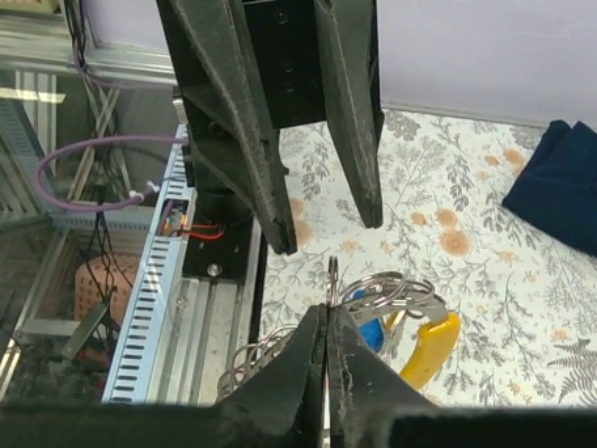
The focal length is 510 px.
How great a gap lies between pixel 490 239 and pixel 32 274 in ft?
1.775

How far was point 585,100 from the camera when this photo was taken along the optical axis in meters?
0.828

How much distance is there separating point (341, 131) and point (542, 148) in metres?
0.674

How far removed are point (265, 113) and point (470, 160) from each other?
2.088 ft

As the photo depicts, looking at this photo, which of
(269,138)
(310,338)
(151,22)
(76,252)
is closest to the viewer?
(310,338)

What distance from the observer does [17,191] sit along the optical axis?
2.095 feet

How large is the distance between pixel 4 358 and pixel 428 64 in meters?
0.689

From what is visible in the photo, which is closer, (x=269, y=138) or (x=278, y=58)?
(x=269, y=138)

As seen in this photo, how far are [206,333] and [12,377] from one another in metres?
0.184

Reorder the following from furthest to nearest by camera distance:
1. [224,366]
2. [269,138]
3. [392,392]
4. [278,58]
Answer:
1. [224,366]
2. [278,58]
3. [269,138]
4. [392,392]

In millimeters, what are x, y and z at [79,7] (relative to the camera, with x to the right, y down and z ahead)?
(-306, -303, 749)

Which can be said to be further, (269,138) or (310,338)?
(269,138)

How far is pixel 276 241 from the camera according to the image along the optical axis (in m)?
0.151

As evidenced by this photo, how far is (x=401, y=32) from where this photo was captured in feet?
2.516

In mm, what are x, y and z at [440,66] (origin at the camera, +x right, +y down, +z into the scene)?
(224, -248, 804)

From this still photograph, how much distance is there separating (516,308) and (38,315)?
526 mm

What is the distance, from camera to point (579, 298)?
1.965 ft

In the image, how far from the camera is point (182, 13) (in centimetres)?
15.3

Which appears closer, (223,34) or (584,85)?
(223,34)

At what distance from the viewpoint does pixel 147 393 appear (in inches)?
19.40

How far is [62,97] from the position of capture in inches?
29.72

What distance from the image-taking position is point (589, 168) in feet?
2.278

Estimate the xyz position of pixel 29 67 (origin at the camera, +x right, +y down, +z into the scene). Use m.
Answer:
(-0.395, -0.230, 0.789)
